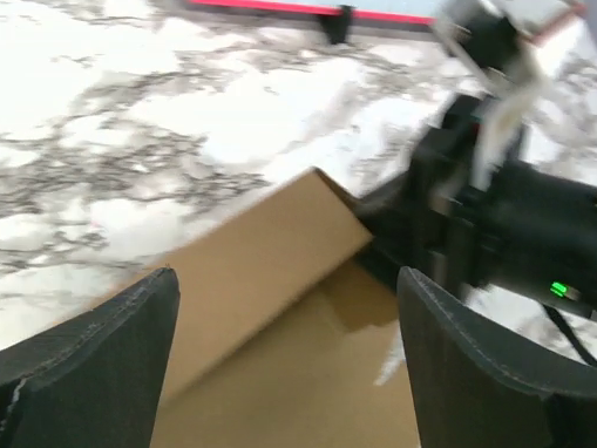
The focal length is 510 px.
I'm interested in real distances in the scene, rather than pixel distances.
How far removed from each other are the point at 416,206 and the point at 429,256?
0.083 ft

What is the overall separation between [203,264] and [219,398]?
10.7 cm

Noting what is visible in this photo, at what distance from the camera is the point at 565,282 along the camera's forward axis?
20.3cm

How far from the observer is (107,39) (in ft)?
1.184

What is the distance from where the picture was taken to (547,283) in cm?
20.8

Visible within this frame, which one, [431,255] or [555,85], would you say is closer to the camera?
[431,255]

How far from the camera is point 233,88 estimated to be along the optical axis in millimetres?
392

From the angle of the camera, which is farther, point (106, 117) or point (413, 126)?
point (413, 126)

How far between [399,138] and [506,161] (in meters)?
0.236

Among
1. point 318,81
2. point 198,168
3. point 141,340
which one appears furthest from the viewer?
point 318,81

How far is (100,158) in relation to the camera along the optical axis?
12.86 inches

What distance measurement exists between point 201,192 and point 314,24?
0.689 feet

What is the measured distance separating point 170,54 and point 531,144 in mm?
378

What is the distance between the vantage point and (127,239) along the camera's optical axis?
1.035 feet

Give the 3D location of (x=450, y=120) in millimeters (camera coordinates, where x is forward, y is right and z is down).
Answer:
(228, 69, -47)

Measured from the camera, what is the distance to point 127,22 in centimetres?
37.3

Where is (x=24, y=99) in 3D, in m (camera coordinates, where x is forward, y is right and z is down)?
(0.320, -0.172, -0.079)

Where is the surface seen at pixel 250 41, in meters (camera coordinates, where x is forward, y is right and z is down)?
(0.416, -0.039, -0.150)

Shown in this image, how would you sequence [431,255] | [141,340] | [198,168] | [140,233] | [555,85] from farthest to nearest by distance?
[555,85] > [198,168] > [140,233] > [431,255] > [141,340]

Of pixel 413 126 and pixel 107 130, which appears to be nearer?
pixel 107 130

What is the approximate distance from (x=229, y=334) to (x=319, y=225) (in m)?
0.076

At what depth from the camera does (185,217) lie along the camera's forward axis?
337mm

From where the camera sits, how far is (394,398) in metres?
0.353
